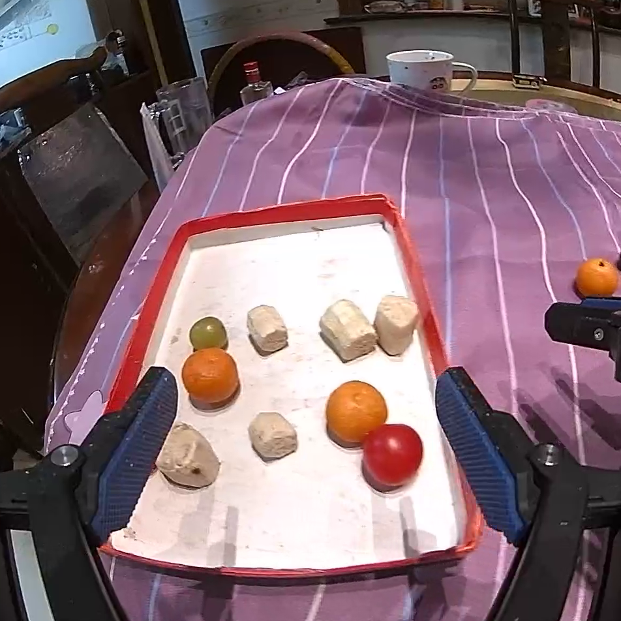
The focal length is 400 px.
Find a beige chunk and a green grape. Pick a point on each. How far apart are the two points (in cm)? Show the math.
Beige chunk: pixel (347, 331), depth ≈ 24.7 cm
Green grape: pixel (205, 333), depth ≈ 26.9 cm
Gap across the image ≈ 9.5 cm
Depth gap = 26.9 - 24.7 = 2.2 cm
Total distance = √(gap across the image² + depth gap²) = √(9.5² + 2.2²) = 9.8 cm
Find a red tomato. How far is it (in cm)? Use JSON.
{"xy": [394, 445], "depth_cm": 17.6}
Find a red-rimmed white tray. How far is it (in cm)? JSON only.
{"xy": [303, 513], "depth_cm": 18.0}
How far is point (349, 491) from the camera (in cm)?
18.6
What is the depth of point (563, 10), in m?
1.044
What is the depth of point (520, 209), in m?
0.345
